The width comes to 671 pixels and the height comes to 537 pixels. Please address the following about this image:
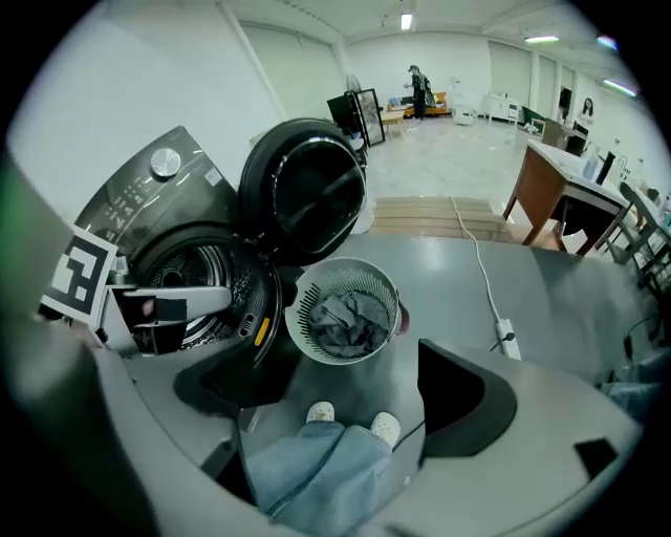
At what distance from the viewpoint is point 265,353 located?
0.48 m

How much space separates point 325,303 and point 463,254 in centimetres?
71.8

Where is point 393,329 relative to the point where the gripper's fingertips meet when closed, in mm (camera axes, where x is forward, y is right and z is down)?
(267, 155, 112)

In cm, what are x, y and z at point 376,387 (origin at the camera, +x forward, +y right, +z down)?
(50.7, 15.9, 46.8)

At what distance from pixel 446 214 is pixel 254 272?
4.118 feet

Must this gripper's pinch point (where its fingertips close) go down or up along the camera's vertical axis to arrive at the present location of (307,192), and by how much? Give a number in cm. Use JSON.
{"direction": "up", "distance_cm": 25.2}

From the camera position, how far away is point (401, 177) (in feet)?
5.66

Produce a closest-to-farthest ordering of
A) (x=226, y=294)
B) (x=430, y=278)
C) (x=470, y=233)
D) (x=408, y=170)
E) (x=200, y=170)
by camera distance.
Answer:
1. (x=226, y=294)
2. (x=200, y=170)
3. (x=430, y=278)
4. (x=470, y=233)
5. (x=408, y=170)

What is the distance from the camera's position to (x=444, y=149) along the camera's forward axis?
6.269 ft

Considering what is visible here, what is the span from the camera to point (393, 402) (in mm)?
457

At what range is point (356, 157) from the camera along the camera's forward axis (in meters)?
0.48

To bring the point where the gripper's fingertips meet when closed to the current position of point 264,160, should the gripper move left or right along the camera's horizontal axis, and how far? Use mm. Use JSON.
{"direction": "left", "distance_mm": 156}

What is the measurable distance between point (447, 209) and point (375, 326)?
1091 mm

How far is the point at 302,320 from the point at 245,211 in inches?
15.84

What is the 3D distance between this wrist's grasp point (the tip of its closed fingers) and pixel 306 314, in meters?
0.50

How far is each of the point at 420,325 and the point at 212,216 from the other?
78.1 cm

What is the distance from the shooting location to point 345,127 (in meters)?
2.10

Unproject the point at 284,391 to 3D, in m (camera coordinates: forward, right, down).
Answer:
(0.585, -0.230, 0.572)

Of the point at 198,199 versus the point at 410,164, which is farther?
the point at 410,164

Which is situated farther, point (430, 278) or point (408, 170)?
point (408, 170)

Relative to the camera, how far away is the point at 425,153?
6.429ft

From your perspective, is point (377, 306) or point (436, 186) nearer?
point (377, 306)

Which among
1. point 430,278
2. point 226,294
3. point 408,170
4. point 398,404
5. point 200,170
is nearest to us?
point 226,294

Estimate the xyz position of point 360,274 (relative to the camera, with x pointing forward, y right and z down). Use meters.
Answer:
(0.569, 0.090, 0.032)

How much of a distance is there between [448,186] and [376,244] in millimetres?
1322

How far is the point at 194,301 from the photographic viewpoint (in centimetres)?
11.5

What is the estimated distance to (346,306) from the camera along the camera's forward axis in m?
0.53
